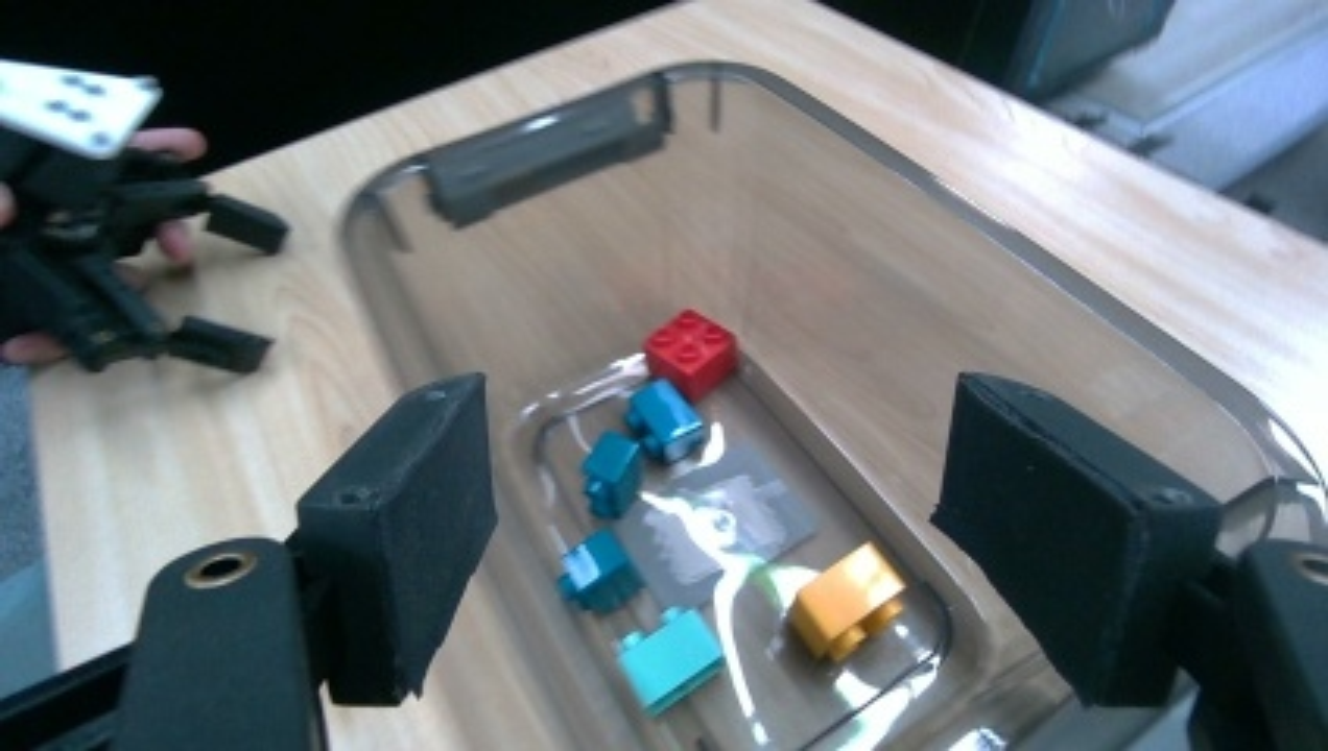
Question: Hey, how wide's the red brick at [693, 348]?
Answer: 0.037 meters

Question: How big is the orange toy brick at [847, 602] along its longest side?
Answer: 0.039 meters

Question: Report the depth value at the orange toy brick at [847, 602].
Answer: 0.221 meters

